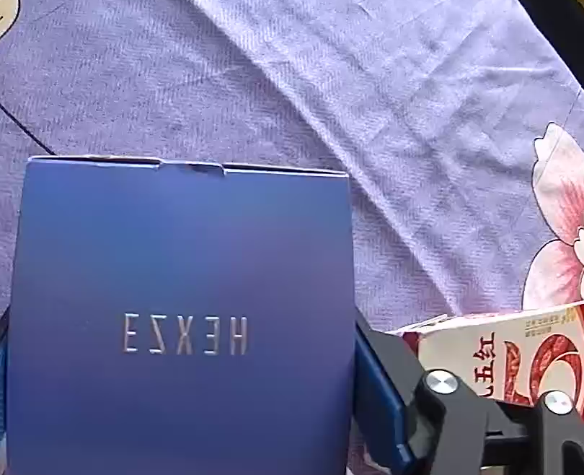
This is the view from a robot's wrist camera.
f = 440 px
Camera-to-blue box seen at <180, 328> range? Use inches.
The camera is 3.4 inches from the blue box seen at <180, 328>.
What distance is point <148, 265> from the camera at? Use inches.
3.5 inches or so.
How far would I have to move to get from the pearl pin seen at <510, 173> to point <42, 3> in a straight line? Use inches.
I can't tell, because I don't see any pearl pin.
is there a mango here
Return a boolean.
false
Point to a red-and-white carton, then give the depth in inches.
<538, 357>, 5.5 inches
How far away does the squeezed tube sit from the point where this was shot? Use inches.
I don't see a squeezed tube.
